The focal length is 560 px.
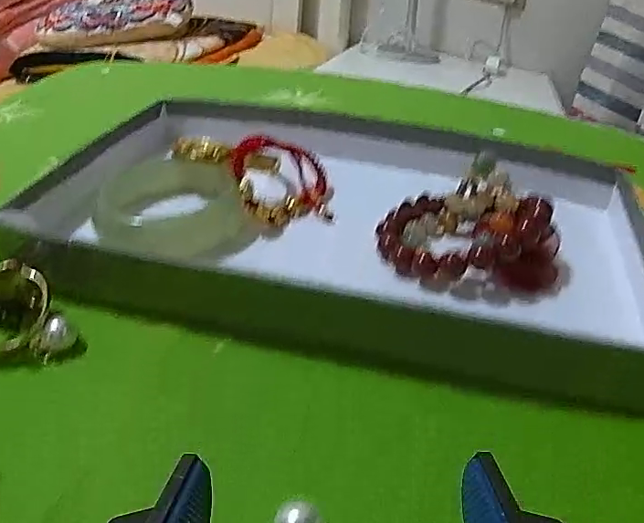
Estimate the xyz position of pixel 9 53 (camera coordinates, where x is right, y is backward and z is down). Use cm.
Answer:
(-78.4, -120.4, -54.9)

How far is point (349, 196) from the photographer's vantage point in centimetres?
30.5

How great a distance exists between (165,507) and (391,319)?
112 mm

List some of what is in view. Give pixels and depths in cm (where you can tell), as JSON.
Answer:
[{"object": "grey tray", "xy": [353, 321], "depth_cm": 19.2}, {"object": "white nightstand", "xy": [444, 79]}, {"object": "pale jade bangle", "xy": [174, 203]}]

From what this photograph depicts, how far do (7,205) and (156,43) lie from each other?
103.3 cm

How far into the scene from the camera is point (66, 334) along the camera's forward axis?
0.20 meters

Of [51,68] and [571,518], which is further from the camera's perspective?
[51,68]

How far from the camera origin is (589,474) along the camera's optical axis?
0.532ft

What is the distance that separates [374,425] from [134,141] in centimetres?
23.6

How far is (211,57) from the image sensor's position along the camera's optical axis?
1.19 m

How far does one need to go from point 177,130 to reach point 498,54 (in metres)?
1.21

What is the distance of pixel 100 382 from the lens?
189mm

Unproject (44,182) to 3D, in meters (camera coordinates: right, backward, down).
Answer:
(-0.137, -0.255, -0.043)

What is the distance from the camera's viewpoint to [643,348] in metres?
0.17

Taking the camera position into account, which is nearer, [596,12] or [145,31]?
[145,31]

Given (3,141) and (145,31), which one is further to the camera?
(145,31)

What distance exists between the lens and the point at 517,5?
1.26 m

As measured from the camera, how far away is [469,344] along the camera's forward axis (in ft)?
0.60
